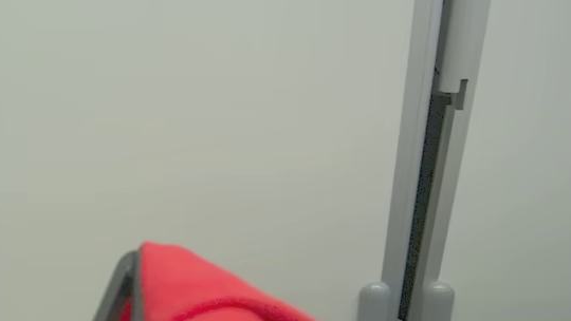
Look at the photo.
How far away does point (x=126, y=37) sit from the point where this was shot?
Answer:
0.595 metres
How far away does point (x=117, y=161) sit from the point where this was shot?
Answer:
0.632 metres
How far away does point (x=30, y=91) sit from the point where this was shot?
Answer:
0.594 metres
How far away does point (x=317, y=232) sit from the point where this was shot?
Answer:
0.695 metres
